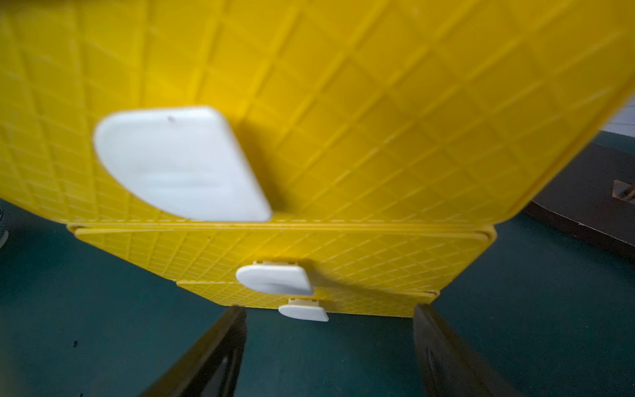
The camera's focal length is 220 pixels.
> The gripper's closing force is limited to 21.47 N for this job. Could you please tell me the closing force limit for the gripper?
21.47 N
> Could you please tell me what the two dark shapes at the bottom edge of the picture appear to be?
They appear to be the fingers of the gripper.
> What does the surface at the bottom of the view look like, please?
A plain, dark teal surface
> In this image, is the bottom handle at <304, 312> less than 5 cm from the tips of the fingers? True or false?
False
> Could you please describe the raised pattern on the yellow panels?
A crisscross diamond grid
